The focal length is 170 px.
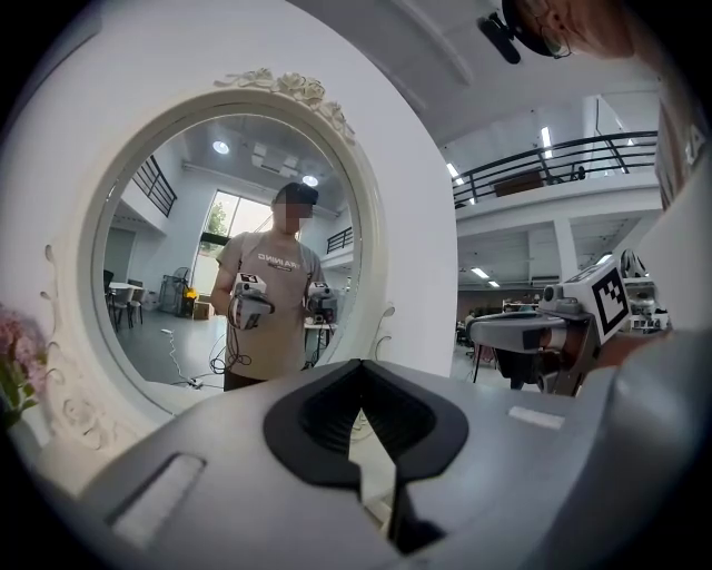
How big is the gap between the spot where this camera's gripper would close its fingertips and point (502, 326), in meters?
0.134

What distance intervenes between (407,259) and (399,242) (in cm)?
5.3

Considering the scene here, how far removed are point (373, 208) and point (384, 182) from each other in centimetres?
10.4

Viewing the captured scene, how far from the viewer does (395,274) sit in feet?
1.230

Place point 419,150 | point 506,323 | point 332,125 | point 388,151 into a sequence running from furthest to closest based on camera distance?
1. point 419,150
2. point 388,151
3. point 332,125
4. point 506,323

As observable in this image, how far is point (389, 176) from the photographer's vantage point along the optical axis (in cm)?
38.1

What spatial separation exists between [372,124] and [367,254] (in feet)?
1.207

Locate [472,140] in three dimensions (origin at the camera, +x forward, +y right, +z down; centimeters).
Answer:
(267.4, 254.2, -314.0)

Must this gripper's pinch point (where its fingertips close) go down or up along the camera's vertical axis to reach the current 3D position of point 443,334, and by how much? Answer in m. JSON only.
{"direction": "down", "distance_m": 0.157}

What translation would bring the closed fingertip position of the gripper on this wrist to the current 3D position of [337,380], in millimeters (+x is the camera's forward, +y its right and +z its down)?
(-29, -19, -1)

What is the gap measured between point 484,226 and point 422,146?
2.100 meters

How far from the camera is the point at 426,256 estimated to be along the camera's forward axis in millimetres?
497

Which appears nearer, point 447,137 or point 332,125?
point 332,125

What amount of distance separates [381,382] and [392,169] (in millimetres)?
470

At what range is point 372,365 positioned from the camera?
9.9 cm

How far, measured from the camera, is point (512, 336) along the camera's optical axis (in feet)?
0.401

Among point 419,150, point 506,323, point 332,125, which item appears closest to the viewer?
point 506,323

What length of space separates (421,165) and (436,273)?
0.407 meters

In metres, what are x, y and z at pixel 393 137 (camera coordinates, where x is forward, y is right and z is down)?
(0.418, 0.106, -0.440)

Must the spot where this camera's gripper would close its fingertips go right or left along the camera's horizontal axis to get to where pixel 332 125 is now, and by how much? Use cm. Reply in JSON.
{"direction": "left", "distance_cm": 6.1}

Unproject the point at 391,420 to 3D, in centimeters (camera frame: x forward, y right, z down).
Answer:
(7.2, 1.7, 7.3)

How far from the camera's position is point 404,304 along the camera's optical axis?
0.398m

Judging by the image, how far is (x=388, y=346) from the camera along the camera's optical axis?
35.2 centimetres

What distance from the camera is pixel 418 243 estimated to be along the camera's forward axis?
0.463 metres

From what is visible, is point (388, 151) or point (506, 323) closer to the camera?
point (506, 323)

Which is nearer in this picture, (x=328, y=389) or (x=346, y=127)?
(x=328, y=389)

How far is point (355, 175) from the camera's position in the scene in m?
0.307
